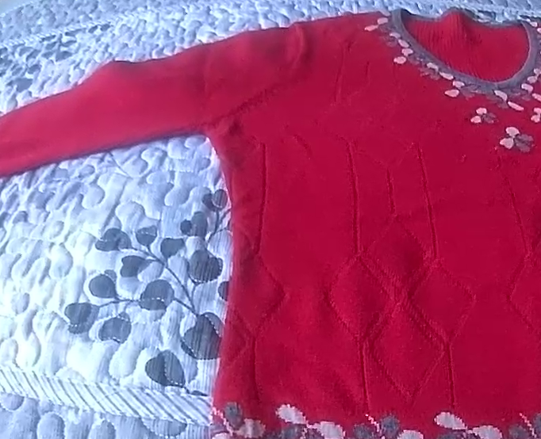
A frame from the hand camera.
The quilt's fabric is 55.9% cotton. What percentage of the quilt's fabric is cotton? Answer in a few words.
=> 55.9% cotton
depth of the spot at pixel (55, 145) relative to the spot at pixel (170, 296), how much more
Tell me briefly.
=> It's 5.0 inches farther away.
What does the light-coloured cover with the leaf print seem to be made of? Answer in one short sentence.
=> It seems to be made of quilted fabric.
Going by depth from the camera, is the red knitted sweater @ (475, 274) the nearer one relative to the spot at pixel (32, 81)?
=> yes
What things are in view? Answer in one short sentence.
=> A red sweater with floral trim is lying on a white and grey quilt with a leaf pattern.
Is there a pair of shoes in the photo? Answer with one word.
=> No
